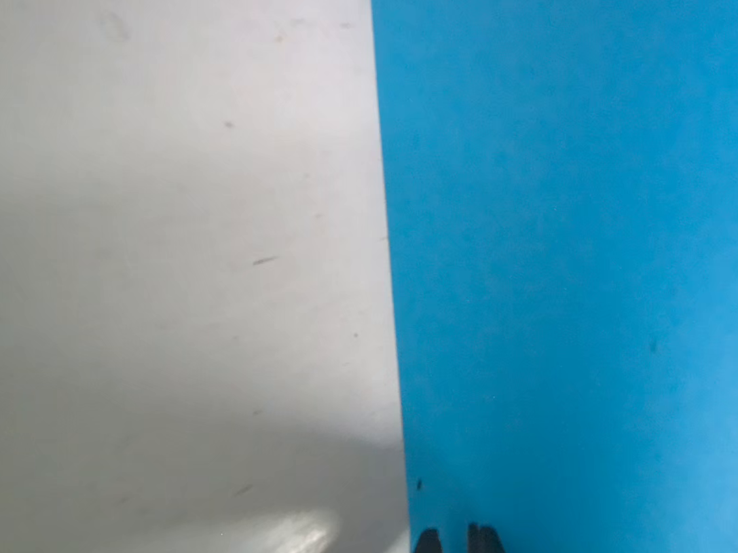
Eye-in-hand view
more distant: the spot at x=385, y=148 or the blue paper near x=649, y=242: spot at x=385, y=148
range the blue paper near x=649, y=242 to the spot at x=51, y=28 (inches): 3.7
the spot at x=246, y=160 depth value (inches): 3.5
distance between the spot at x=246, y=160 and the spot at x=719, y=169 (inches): 3.1
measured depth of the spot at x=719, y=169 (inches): 2.4
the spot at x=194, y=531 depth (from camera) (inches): 3.4
